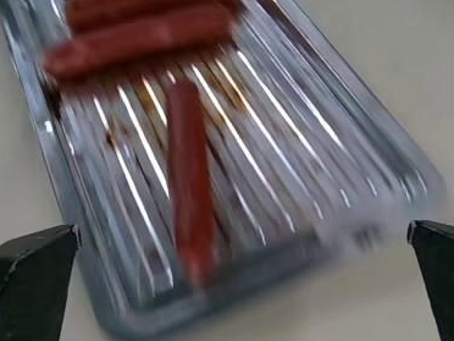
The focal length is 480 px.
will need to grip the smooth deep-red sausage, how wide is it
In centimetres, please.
1.6 centimetres
